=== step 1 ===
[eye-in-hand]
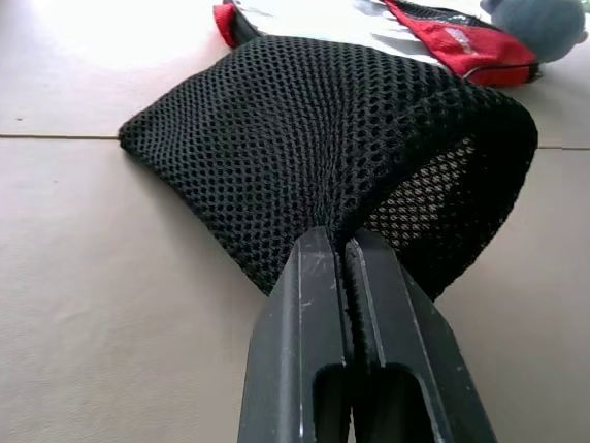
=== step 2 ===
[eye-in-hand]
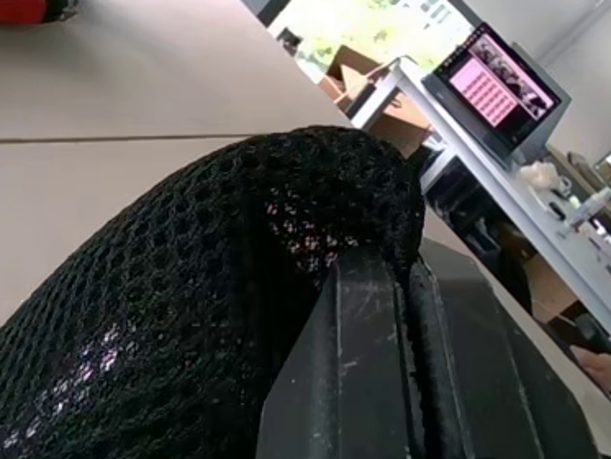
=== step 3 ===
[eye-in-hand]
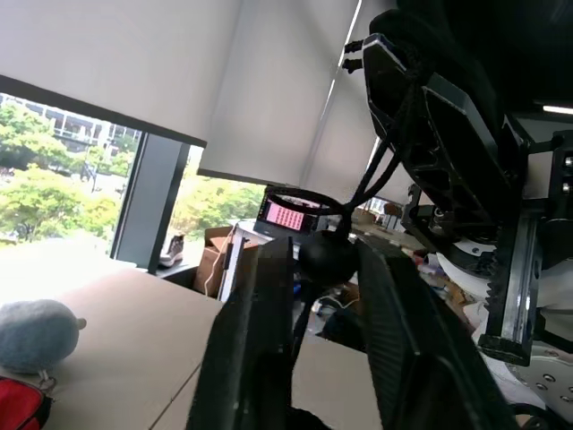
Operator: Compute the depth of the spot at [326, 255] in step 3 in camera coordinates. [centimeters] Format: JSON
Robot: {"answer_cm": 10.1}
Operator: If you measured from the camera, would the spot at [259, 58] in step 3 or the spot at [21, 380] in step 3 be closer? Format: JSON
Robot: {"answer": "spot at [21, 380] in step 3"}
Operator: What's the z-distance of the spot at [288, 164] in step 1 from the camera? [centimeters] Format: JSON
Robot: {"answer_cm": 13.6}
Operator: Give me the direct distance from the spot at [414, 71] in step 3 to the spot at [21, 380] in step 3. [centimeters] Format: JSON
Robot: {"answer_cm": 36.8}
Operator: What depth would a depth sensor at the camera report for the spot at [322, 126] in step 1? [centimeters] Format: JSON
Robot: {"answer_cm": 13.0}
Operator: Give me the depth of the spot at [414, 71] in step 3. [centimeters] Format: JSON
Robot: {"answer_cm": 9.5}
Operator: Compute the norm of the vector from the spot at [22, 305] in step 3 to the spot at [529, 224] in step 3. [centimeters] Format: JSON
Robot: {"answer_cm": 37.3}
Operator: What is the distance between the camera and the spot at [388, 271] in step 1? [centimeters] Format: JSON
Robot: {"answer_cm": 7.2}
